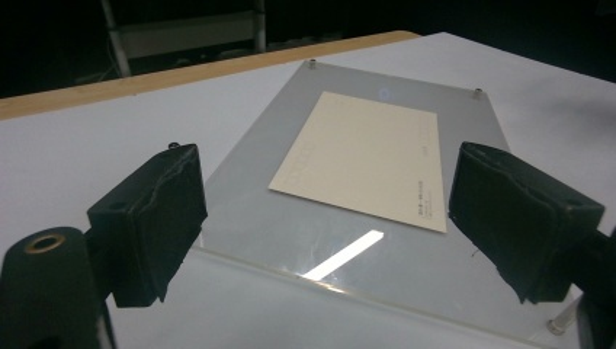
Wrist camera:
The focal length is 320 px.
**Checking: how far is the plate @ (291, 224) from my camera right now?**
215 millimetres.

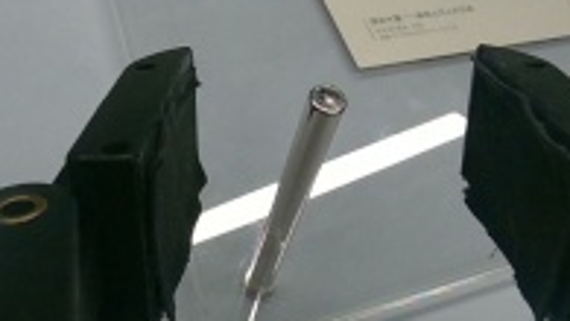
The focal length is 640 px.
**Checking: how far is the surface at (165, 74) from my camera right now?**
96 millimetres.

